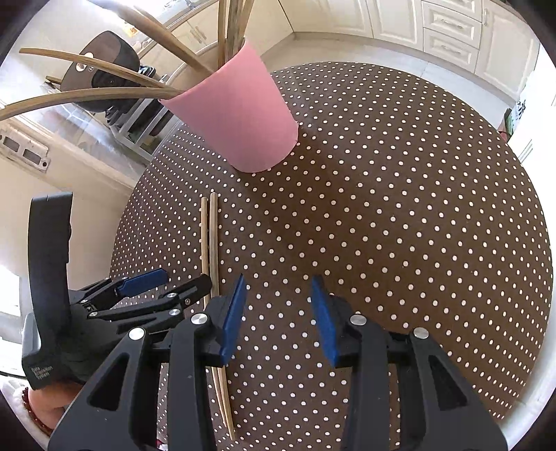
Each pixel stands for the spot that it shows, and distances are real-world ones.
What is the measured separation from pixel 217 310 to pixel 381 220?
12.0 centimetres

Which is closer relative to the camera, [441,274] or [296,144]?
[441,274]

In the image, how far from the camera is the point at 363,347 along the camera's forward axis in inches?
2.34

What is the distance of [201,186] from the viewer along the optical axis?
21.4 centimetres

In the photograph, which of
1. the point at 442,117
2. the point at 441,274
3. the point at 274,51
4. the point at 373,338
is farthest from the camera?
the point at 274,51

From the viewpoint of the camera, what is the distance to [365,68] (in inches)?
7.35

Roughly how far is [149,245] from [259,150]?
170 millimetres

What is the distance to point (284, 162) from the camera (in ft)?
0.603

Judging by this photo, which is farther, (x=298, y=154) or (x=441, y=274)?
(x=298, y=154)

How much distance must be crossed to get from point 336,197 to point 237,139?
8.8 centimetres

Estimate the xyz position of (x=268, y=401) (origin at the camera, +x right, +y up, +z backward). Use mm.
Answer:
(-7, -137, -125)

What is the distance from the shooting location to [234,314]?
8.3 centimetres

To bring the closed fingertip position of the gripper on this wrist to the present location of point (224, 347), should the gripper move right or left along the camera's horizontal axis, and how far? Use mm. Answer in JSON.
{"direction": "left", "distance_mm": 19}

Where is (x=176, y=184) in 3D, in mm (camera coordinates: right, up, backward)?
(-121, 50, -233)

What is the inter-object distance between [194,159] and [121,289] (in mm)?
165

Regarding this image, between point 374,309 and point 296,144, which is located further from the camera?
point 296,144

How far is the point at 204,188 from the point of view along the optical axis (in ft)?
0.689

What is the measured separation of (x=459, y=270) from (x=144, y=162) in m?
0.953

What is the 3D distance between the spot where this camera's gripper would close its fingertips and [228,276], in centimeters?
5.8

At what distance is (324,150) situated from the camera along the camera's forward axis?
0.566 feet

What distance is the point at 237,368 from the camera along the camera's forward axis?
143 millimetres

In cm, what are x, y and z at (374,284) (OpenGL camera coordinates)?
(6.4, -3.9, -12.9)

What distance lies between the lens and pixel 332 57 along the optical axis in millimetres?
1160

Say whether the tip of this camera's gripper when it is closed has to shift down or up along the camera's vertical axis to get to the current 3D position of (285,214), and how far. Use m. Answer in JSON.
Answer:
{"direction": "up", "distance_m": 0.045}

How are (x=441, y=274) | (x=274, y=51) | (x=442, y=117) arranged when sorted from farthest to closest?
(x=274, y=51)
(x=442, y=117)
(x=441, y=274)

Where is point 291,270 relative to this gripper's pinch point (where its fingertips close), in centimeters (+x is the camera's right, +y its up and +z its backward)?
(0.9, 0.4, -2.3)

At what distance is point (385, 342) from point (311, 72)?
10.90 inches
